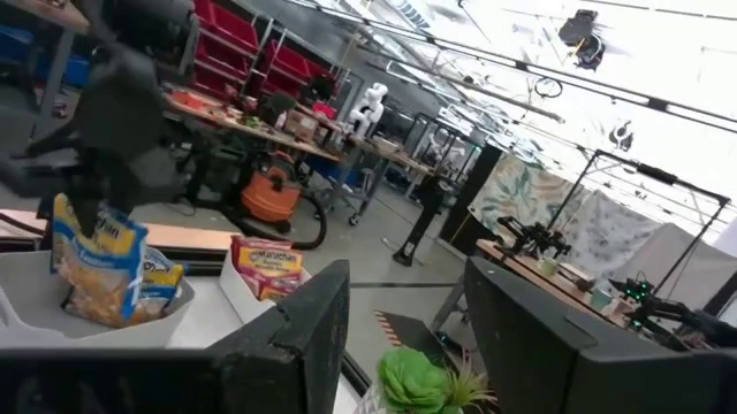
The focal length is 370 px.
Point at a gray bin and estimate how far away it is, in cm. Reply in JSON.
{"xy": [37, 326], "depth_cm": 44.1}
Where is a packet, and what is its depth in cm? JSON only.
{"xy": [267, 263], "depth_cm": 69.3}
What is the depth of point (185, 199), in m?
2.938
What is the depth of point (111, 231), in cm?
40.8
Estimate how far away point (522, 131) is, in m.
4.968
